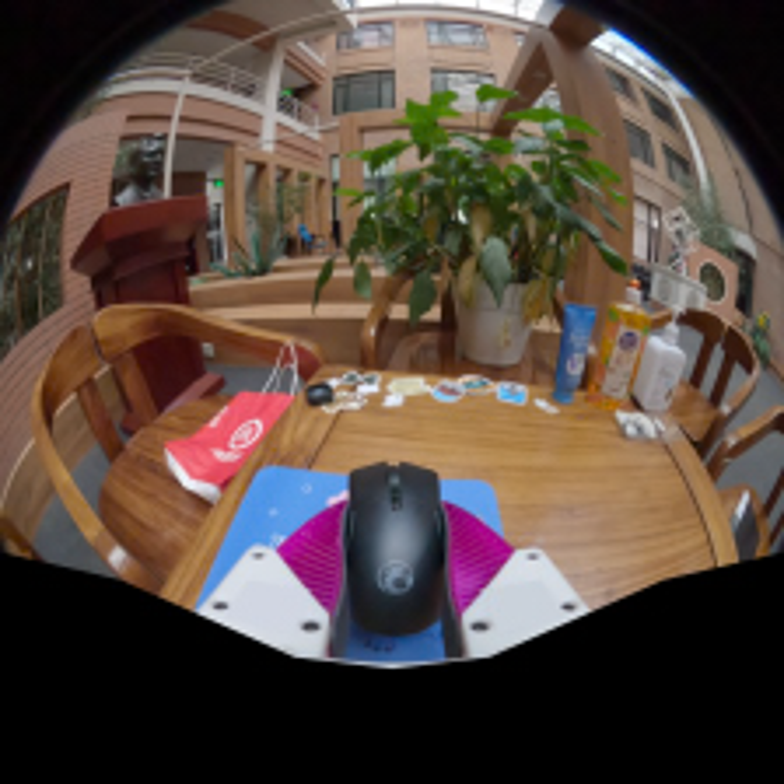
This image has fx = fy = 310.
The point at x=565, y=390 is 0.9 in above the table.
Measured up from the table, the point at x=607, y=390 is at 1.4 in.
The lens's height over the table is 9.7 in.
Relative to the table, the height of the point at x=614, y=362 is 3.4 in.
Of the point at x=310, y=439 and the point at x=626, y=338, the point at x=626, y=338 is higher.
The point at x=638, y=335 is 5.6 in above the table.
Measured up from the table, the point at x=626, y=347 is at 4.6 in.
